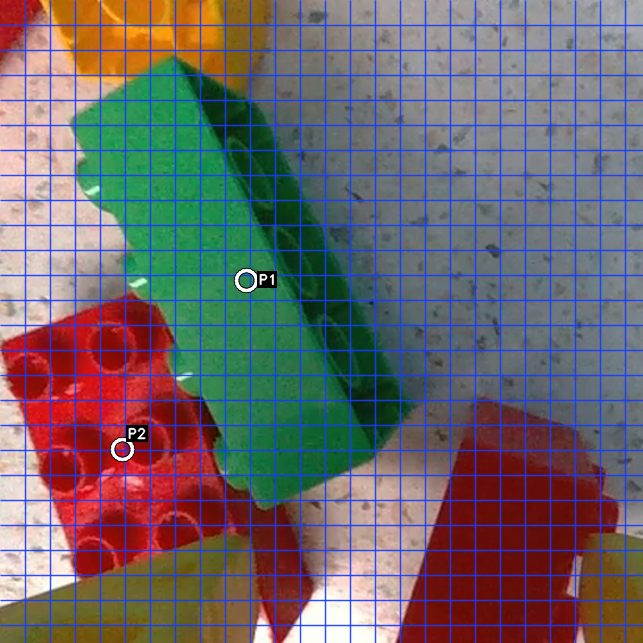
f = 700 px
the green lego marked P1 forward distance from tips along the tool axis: 21 mm
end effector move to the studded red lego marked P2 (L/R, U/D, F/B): 47 mm left / 4 mm up / 21 mm forward
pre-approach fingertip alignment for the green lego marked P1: 24 mm left / 33 mm up
